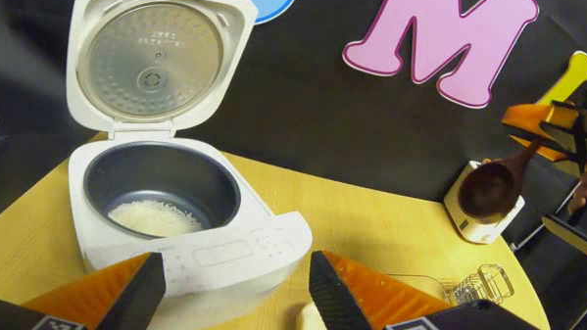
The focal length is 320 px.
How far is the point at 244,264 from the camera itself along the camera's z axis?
27.3 centimetres

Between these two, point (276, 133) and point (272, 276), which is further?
point (276, 133)

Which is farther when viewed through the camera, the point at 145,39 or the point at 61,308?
the point at 145,39

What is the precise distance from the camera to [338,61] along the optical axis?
53.5cm

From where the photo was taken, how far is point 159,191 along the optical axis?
48.7cm

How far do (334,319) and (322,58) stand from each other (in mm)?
507

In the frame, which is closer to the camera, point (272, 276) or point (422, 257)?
point (272, 276)

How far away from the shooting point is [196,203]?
0.494 m

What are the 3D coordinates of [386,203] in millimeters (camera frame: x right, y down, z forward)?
(244, 117, 791)

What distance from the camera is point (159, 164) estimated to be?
45.6cm

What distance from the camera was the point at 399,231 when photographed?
70.0 cm

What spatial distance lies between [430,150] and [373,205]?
20.4cm

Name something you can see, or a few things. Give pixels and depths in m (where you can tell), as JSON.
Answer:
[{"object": "white rice cooker", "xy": [191, 247], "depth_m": 0.264}, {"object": "dark wooden spoon", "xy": [487, 188]}, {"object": "clear holder", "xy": [480, 284]}]

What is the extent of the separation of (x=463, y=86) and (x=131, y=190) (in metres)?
0.657

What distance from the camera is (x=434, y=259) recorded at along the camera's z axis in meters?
0.640

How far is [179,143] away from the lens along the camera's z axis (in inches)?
18.04

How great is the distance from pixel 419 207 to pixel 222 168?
0.609m

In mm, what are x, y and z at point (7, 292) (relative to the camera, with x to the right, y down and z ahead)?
(-351, 216, 248)
